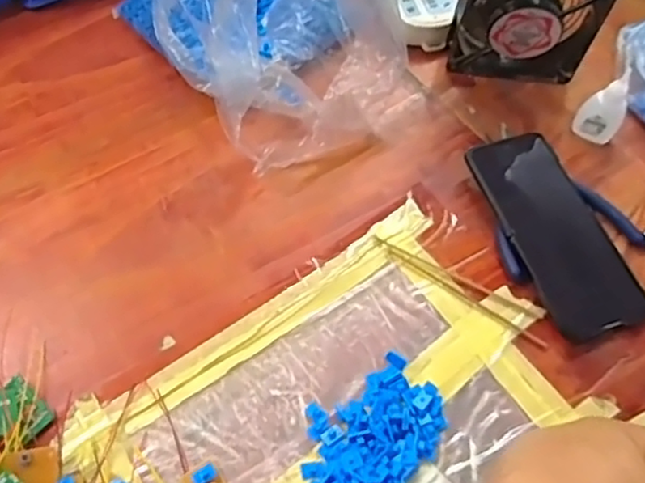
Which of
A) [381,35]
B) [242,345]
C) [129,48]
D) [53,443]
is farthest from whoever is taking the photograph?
[129,48]

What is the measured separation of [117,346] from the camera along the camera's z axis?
48.2 centimetres

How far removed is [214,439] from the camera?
45.6 centimetres

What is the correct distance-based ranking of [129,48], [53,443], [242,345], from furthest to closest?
[129,48], [242,345], [53,443]

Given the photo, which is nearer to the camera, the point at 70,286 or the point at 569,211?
the point at 70,286

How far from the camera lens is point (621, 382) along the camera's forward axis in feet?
1.68

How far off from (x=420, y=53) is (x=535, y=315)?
0.978 feet

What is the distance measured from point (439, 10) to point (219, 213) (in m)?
0.33

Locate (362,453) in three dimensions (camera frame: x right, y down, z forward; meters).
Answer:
(0.024, 0.140, 0.456)

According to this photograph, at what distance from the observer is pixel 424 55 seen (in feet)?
2.20

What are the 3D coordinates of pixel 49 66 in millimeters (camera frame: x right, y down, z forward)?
(-291, -186, 625)

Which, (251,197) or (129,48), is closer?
(251,197)

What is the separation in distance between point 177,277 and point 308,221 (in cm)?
12.4

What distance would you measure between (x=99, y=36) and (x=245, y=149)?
24.9 cm

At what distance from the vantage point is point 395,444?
46.0 cm

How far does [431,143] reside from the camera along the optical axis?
606 millimetres

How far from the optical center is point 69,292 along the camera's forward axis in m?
0.50

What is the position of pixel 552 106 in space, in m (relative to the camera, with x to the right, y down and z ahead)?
(0.224, -0.136, 0.644)

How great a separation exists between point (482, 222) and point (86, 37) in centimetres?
45.3

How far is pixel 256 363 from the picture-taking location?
487mm

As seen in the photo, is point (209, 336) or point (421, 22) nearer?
point (209, 336)

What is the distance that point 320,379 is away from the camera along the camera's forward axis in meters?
0.48

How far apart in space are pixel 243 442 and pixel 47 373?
154mm
